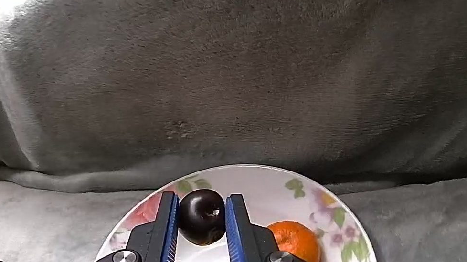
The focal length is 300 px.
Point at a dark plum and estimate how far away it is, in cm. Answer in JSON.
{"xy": [201, 216], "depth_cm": 11.7}
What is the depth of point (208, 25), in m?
0.141
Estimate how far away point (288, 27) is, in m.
0.131
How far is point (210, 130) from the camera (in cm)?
20.1
